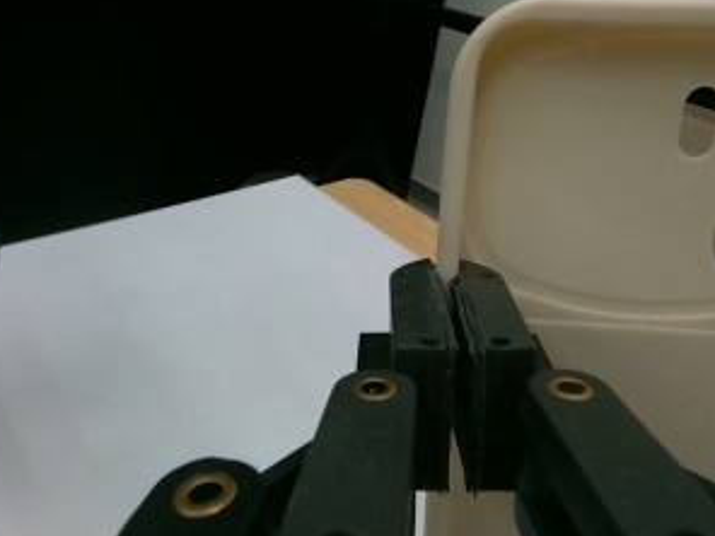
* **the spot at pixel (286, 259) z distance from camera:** 491 millimetres
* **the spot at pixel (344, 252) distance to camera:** 509 millimetres
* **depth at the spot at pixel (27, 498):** 287 millimetres
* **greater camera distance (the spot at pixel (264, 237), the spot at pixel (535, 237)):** The spot at pixel (264, 237)
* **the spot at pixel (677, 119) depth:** 108 millimetres
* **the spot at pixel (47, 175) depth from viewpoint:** 1112 millimetres
